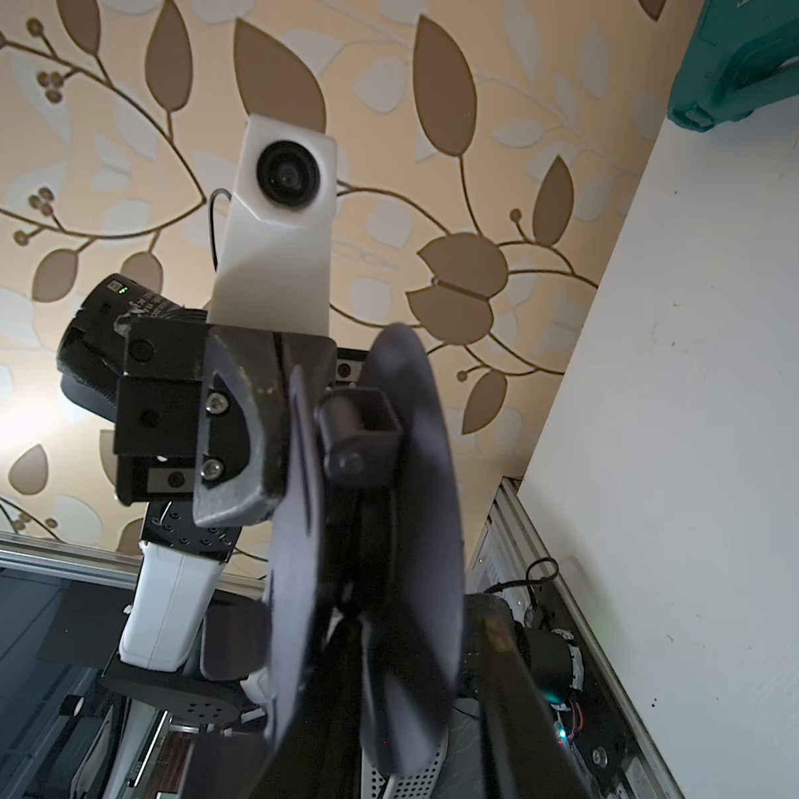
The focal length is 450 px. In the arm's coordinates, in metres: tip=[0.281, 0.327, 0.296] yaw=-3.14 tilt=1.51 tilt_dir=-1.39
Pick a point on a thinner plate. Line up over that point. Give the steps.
Thinner plate: at (295, 526)
Spot straight below the gripper: (421, 646)
Error right in the image ≈ 0.008 m, ignoring height (the point only appears left of the landing spot because of the viewpoint)
Error up in the image ≈ 0.014 m
Image right, in the arm's axes = (cos(yaw), sin(yaw)) = (cos(-3.14), sin(-3.14)) = (-1.000, -0.002)
Image up, in the arm's axes = (-sin(yaw), cos(yaw)) = (0.002, -1.000)
Move = error right × image right + error up × image up = 0.008 × (-1.000, -0.002) + 0.014 × (0.002, -1.000) = (-0.008, -0.014) m
Goal = tip + move = (0.281, 0.327) + (-0.008, -0.014) = (0.273, 0.313) m
Distance to move = √((-0.008)² + (-0.014)²) = 0.016 m
Lined up to begin with (within 0.02 m)? 0.016 < 0.02, so yes
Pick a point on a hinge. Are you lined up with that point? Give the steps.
Hinge: at (357, 430)
Spot straight below the gripper: (421, 646)
Error right in the image ≈ 0.034 m, ignoring height (the point only appears left of the landing spot because of the viewpoint)
Error up in the image ≈ 0.018 m
Image right, in the arm's axes = (cos(yaw), sin(yaw)) = (cos(-3.14), sin(-3.14)) = (-1.000, -0.002)
Image up, in the arm's axes = (-sin(yaw), cos(yaw)) = (0.002, -1.000)
Move = error right × image right + error up × image up = 0.034 × (-1.000, -0.002) + 0.018 × (0.002, -1.000) = (-0.034, -0.018) m
Goal = tip + move = (0.281, 0.327) + (-0.034, -0.018) = (0.247, 0.309) m
Distance to move = √((-0.034)² + (-0.018)²) = 0.038 m
Lined up (within 0.02 m)? 0.038 ≥ 0.02, so no
